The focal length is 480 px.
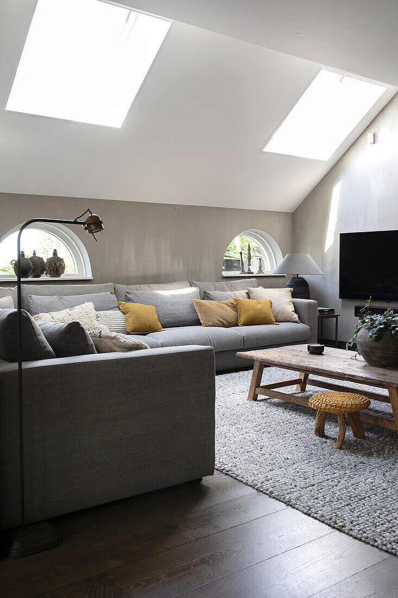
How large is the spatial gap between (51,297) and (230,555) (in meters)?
3.19

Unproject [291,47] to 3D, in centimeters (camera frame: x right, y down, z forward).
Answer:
(65, -176, 335)

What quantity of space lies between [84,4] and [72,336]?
2978 mm

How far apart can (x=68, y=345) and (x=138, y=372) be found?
1.11 feet

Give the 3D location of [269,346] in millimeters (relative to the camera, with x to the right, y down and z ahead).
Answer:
(723, 481, 4906)

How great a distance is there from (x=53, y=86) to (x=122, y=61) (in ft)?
2.12

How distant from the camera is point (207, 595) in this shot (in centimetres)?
147

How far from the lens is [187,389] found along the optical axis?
217 centimetres

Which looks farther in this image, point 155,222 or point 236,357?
point 155,222

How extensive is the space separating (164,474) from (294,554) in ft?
2.19

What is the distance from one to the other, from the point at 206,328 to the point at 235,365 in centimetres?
46

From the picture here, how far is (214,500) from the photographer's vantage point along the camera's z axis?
2.09m

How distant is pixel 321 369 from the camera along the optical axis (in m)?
3.10

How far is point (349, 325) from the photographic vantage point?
6039mm

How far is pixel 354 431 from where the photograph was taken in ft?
9.21

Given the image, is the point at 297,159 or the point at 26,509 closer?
the point at 26,509

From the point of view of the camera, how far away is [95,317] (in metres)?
4.12

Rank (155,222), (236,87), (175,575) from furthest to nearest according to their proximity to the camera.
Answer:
(155,222)
(236,87)
(175,575)

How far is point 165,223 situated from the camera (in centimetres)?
568

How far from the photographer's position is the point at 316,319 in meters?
5.39

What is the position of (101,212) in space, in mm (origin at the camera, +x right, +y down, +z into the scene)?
(-1061, -940, 5230)

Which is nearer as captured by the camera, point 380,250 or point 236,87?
point 236,87

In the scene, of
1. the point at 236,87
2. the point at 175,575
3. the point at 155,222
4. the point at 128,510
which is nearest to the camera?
the point at 175,575
